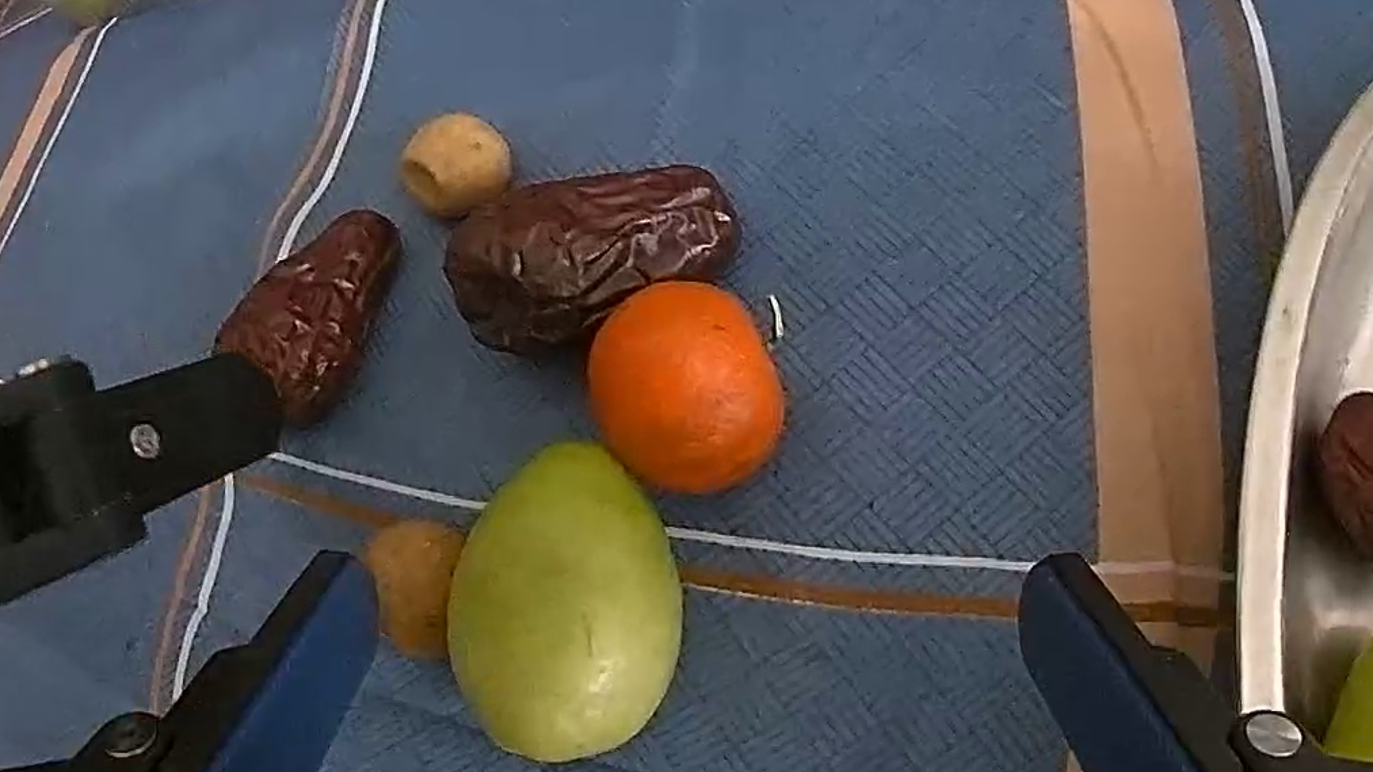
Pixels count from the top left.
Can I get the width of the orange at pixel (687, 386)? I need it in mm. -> 30 millimeters
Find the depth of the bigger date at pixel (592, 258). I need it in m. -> 0.143 meters
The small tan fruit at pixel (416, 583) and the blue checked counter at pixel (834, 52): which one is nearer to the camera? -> The small tan fruit
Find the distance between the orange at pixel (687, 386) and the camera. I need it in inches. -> 4.9 inches
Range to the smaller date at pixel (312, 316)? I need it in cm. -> 16.2 centimeters
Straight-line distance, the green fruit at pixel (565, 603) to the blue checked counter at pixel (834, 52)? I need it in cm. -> 12.5 centimeters
